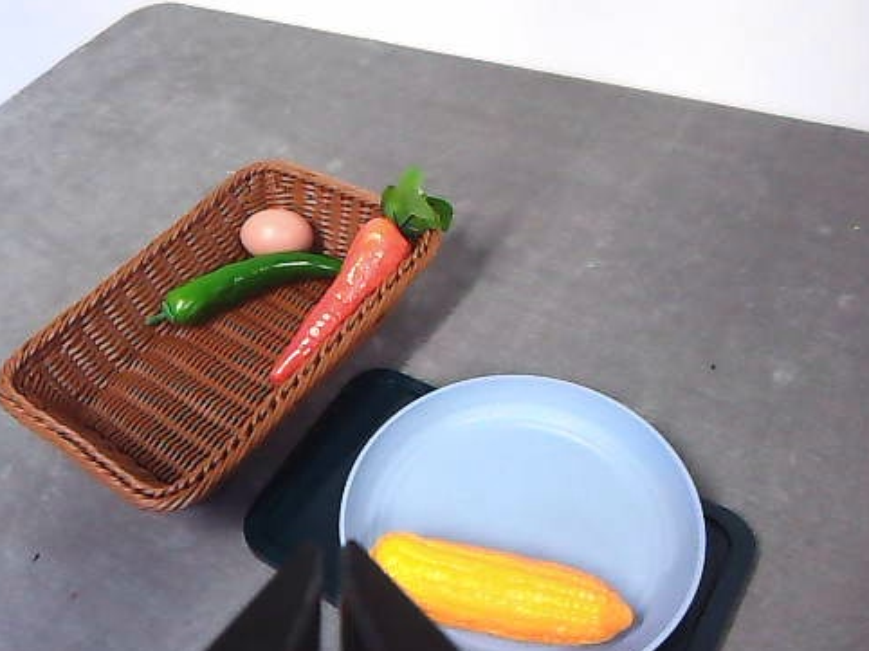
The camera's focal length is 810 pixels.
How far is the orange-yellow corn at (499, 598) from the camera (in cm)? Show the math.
Real span ≈ 4.3 cm
Opposite edges: (493, 635), (509, 551)
Span in pixels = sqrt((509 - 493)^2 + (635 - 551)^2) = 86 px
Distance = focal length * real span / span in pixels = 810 * 4.3 / 86 = 40.5 cm
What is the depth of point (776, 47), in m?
0.669
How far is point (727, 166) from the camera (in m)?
0.665
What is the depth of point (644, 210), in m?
0.649
